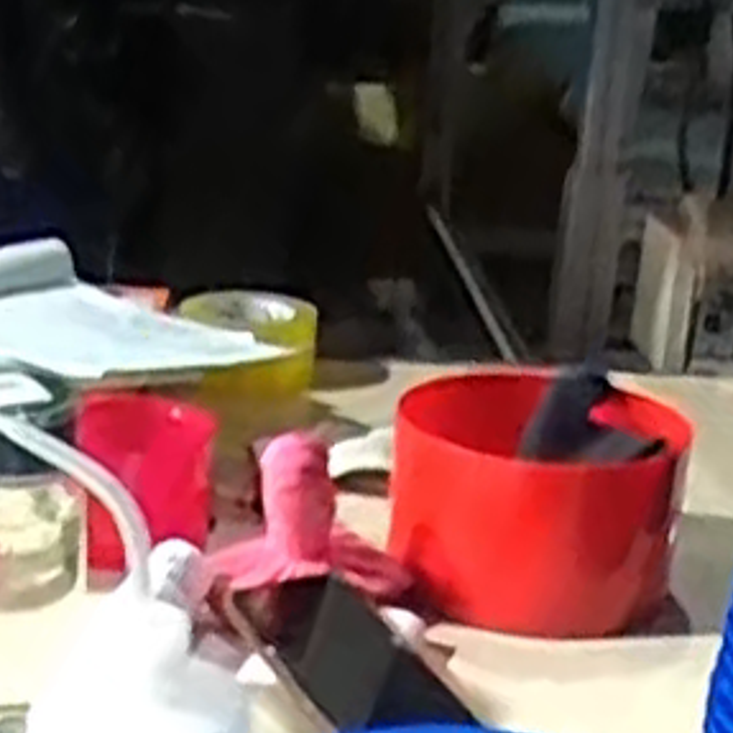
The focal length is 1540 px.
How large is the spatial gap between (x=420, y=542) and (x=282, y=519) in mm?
97

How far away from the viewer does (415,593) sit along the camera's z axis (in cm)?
84.6

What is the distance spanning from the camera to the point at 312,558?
825mm

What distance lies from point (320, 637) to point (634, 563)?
7.48 inches

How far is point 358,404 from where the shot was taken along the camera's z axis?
1.215 meters

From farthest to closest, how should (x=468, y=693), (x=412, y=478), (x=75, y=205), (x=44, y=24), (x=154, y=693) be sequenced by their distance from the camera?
1. (x=75, y=205)
2. (x=44, y=24)
3. (x=412, y=478)
4. (x=468, y=693)
5. (x=154, y=693)

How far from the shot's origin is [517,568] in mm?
856

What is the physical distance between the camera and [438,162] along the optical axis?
292.1 cm

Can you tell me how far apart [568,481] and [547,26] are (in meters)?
1.810

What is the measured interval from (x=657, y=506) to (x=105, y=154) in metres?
1.345

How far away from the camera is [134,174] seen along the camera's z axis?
213.1 centimetres

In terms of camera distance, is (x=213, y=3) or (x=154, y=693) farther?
(x=213, y=3)

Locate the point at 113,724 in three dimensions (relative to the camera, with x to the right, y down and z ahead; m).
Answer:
(-0.081, 0.114, 0.481)

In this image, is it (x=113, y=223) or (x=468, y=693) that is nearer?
(x=468, y=693)

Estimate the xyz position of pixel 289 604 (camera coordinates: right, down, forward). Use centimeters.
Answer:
(-4.1, 12.7, 81.5)

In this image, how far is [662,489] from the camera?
83.9cm

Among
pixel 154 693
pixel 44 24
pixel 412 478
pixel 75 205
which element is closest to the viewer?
pixel 154 693

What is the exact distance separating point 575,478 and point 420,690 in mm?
141

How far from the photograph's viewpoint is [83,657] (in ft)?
1.607

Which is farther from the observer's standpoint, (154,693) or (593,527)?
(593,527)

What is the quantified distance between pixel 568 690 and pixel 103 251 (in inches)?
56.73

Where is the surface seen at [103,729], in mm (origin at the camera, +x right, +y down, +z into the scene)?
(-84, 116, 482)

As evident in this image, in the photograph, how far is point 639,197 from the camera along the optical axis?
1611mm
